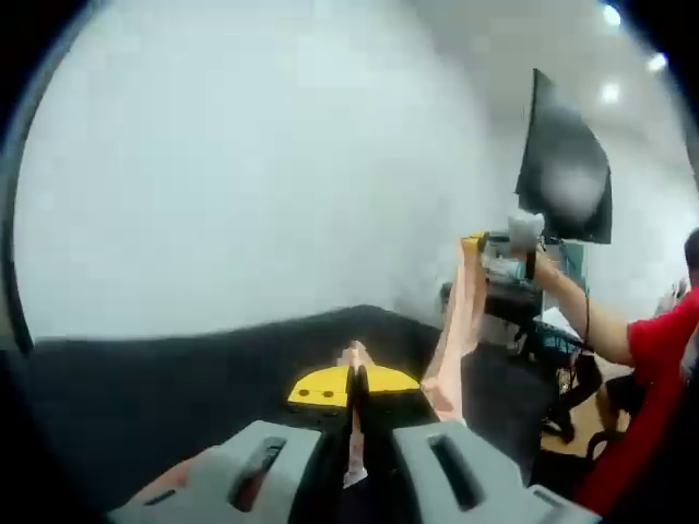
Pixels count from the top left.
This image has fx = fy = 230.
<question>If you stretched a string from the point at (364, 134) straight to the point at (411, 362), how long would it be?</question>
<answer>That's roughly 0.710 metres.</answer>
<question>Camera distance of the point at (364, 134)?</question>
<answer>The point at (364, 134) sits about 0.706 metres away.</answer>
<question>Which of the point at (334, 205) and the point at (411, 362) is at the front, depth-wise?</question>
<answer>Closer: the point at (411, 362)</answer>
